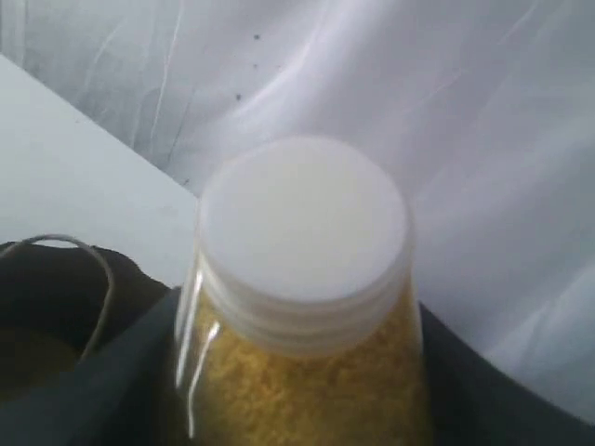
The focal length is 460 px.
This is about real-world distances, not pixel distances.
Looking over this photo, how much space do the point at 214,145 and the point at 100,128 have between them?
240 millimetres

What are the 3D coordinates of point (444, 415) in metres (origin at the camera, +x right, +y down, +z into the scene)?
(0.029, 0.041, 0.089)

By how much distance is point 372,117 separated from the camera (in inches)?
21.72

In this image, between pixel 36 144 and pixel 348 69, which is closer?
pixel 348 69

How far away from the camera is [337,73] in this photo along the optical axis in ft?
1.706

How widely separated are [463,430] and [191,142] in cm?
68.5

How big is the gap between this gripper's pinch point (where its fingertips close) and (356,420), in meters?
0.043

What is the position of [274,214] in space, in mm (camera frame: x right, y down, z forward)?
(-4, 2, 80)

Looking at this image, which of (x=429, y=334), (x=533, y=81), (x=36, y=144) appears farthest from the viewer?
(x=36, y=144)

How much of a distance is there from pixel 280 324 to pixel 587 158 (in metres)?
0.505

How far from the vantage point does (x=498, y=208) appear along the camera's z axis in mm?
558

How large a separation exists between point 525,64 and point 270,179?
454 millimetres

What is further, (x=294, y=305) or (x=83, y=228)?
(x=83, y=228)

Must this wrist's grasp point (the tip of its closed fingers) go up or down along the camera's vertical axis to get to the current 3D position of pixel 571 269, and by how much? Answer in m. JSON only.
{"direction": "down", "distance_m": 0.051}

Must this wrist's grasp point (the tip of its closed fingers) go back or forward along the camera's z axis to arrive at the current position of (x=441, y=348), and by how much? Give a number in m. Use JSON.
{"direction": "back", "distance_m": 0.029}

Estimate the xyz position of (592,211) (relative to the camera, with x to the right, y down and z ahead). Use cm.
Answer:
(32.4, 1.1, 50.6)

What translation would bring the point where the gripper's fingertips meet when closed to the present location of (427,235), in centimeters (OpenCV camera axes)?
(17.9, 1.5, 50.7)

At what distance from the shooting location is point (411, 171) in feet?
1.895

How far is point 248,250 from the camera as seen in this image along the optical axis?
0.076 m

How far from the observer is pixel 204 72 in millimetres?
632

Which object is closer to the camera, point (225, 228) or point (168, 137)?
point (225, 228)

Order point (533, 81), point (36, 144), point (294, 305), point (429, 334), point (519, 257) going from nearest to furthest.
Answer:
point (294, 305) < point (429, 334) < point (533, 81) < point (519, 257) < point (36, 144)

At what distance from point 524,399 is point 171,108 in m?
0.688

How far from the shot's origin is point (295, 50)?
1.778 feet

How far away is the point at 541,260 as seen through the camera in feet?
1.879

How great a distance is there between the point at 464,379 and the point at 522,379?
2.350 feet

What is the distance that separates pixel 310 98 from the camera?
1.821ft
